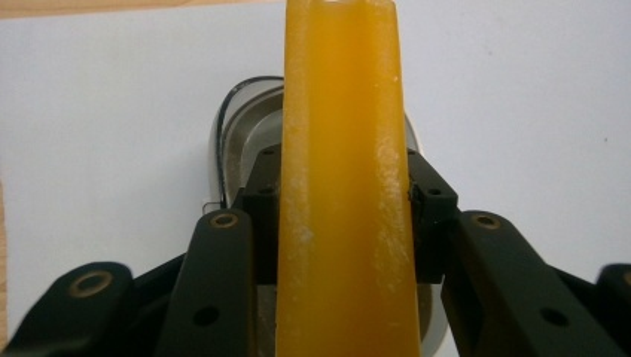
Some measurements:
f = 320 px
- the depth at the bowl at <240, 142>? Report lengths in centimetres. No need to be exact. Just the number.
= 14
- depth from camera for the point at <410, 72>
Report lengths in centimetres. No need to be exact. Just the number.
= 21
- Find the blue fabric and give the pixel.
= Blue fabric not visible.
